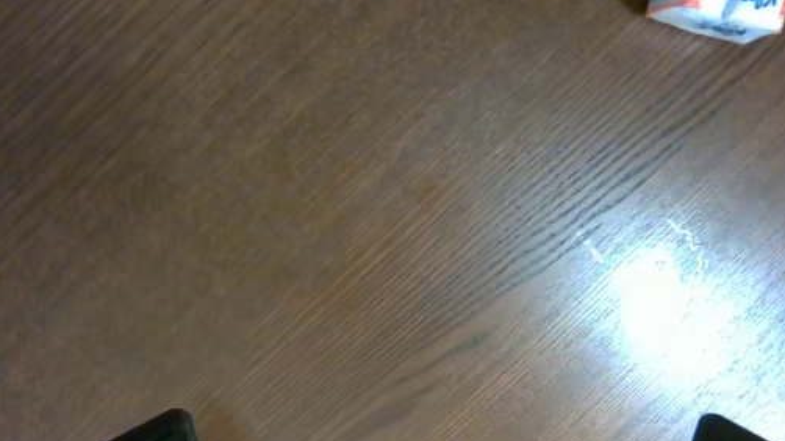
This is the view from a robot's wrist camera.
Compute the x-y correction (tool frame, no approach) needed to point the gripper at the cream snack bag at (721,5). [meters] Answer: 0.113 to the right and 0.078 up
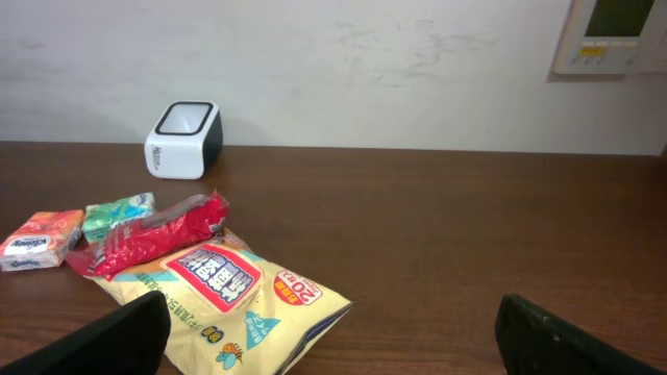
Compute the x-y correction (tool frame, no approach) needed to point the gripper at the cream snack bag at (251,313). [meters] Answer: 0.061 to the left and 0.125 down
